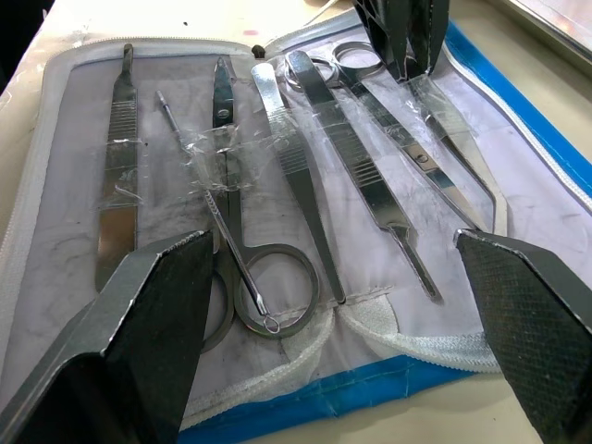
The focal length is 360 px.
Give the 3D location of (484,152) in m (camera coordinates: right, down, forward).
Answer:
(0.062, -0.022, 0.119)

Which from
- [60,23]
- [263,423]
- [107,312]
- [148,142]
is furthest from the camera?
[60,23]

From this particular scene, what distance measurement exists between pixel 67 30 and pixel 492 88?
0.21 metres

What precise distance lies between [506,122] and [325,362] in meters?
0.10

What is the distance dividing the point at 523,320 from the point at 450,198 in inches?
1.94

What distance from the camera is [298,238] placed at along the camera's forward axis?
0.349ft

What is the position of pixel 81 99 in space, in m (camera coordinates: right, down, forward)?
(-0.085, -0.047, 0.142)

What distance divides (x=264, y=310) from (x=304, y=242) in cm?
2.4

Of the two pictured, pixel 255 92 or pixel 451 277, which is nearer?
pixel 451 277

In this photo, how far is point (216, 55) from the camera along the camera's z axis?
0.525 feet

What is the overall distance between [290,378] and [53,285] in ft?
0.21

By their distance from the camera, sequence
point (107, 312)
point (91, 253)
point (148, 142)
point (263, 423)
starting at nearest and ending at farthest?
point (107, 312) → point (263, 423) → point (91, 253) → point (148, 142)

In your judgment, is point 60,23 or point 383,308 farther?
point 60,23

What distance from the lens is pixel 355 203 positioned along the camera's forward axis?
0.365ft

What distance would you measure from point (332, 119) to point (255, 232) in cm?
5.4

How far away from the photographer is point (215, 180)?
0.374 feet

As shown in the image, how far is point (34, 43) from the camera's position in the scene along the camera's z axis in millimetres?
179

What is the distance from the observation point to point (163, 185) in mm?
113

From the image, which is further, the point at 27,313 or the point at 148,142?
the point at 148,142

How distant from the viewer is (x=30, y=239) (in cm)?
10.2

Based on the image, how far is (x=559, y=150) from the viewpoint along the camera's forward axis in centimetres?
11.6

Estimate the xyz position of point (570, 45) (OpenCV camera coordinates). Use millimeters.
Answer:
(116, -73, 152)

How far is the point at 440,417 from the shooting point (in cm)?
7.6
